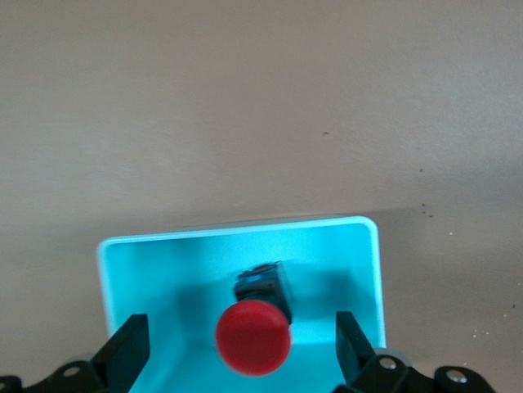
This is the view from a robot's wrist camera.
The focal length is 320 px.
(1) Down or up in the picture: which way must the red button at pixel <252, 336> go to end up at the cyan bin at pixel <364, 246>?
Solution: up
(2) To get to the red button at pixel <252, 336> in this view, which way must the cyan bin at pixel <364, 246> slide, left or right?
Solution: left
